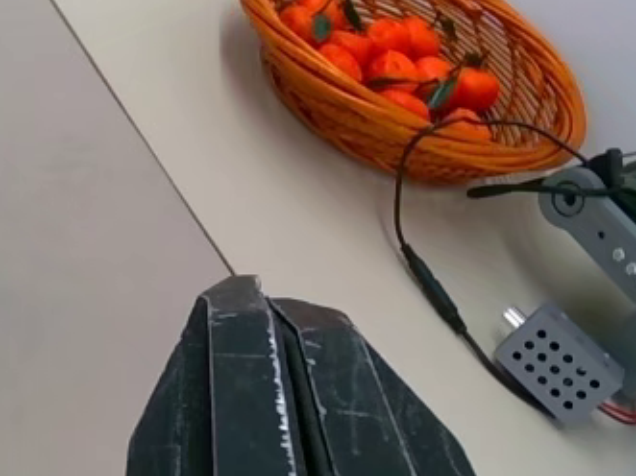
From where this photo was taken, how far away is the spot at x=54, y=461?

28.3 cm.

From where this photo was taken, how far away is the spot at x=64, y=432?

29.4 cm.

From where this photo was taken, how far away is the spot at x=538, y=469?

42.6 cm.

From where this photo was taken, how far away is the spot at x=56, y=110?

42.5 cm.

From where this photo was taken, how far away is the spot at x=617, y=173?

49.4 cm.

